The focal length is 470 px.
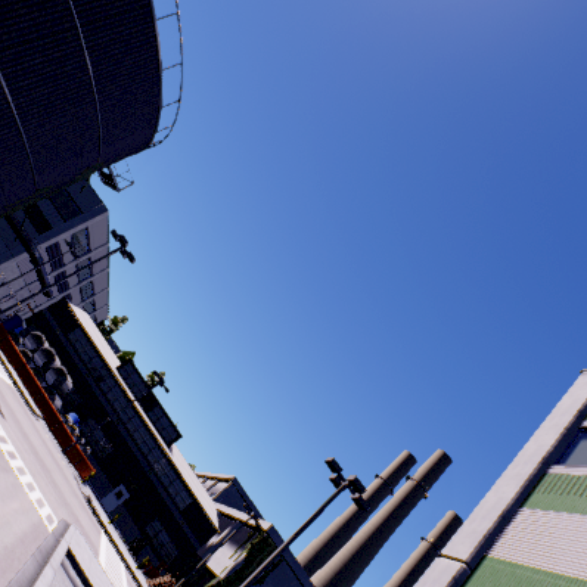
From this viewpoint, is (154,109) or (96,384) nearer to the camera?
(154,109)

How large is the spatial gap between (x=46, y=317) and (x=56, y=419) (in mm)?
14788

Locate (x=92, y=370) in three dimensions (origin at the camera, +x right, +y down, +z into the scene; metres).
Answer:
(-22.21, 8.23, 49.93)

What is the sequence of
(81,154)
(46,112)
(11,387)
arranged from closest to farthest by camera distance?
(46,112), (81,154), (11,387)

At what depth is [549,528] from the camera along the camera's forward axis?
1111cm

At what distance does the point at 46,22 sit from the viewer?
14.3 meters

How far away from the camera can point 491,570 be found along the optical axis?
11089mm

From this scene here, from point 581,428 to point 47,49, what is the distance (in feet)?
65.2

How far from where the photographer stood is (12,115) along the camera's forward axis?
50.1 ft

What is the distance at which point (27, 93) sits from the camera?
15.1 meters

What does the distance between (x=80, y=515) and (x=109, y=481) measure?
80.7 feet

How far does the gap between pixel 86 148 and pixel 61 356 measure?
36.5m

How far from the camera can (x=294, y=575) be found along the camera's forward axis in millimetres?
42690

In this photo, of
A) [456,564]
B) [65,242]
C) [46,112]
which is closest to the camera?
[456,564]

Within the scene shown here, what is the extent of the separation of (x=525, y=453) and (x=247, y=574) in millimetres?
34422

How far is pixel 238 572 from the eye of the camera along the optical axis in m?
40.6

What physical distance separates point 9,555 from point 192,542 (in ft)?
140

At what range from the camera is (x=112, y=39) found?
53.0 ft

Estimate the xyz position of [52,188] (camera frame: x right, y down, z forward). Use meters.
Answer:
(-11.50, -5.06, 20.85)

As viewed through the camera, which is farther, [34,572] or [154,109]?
[154,109]

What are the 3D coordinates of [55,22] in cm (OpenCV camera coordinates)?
(-809, -919, 1447)

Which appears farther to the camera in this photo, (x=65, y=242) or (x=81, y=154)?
(x=65, y=242)

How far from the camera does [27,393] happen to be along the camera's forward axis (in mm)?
38169
